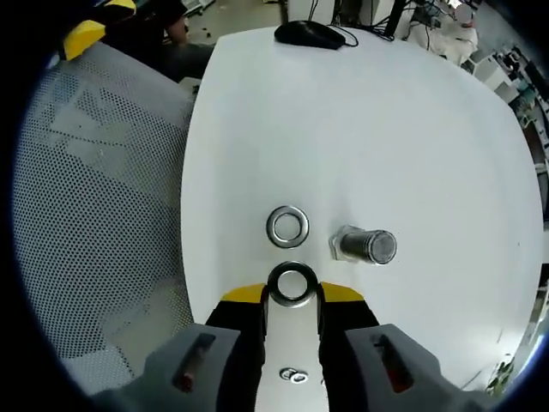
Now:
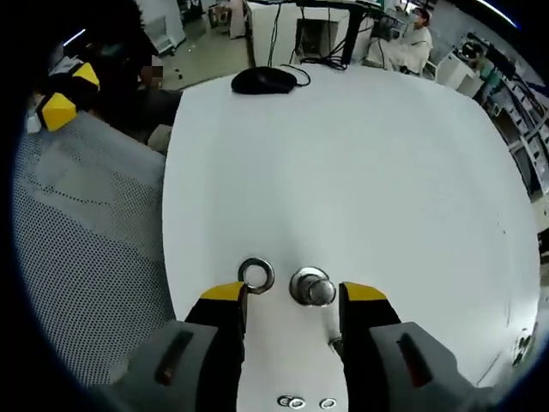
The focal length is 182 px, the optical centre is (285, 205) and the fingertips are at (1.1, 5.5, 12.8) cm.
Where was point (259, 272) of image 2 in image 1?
[291, 222]
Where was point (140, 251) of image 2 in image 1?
[153, 195]
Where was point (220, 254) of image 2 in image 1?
[247, 204]
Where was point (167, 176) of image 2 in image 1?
[195, 114]
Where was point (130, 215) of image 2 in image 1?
[147, 157]
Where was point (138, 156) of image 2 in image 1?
[165, 92]
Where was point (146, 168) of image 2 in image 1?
[172, 106]
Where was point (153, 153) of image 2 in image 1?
[182, 90]
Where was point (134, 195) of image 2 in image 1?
[154, 135]
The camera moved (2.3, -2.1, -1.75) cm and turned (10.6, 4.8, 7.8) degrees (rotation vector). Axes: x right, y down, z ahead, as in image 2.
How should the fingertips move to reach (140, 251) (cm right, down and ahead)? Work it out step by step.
In image 1: (153, 195)
Lens distortion: too large to triangulate
Depth by eye ≈ 16.4 cm
Right of the camera ≈ -17.9 cm
Down from the camera ≈ 5.6 cm
Offset = (right, down, depth) − fingertips = (-17.9, 5.6, 16.4) − (1.1, 5.5, 12.8) = (-19.0, 0.1, 3.6) cm
Would closing now pinch that exact spot? no
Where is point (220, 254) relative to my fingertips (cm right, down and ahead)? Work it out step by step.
In image 1: (247, 204)
Lens distortion: too large to triangulate
Depth by eye ≈ 17.4 cm
Right of the camera ≈ -6.7 cm
Down from the camera ≈ 5.0 cm
Offset = (right, down, depth) − fingertips = (-6.7, 5.0, 17.4) − (1.1, 5.5, 12.8) = (-7.8, -0.5, 4.6) cm
Would closing now pinch that exact spot? no
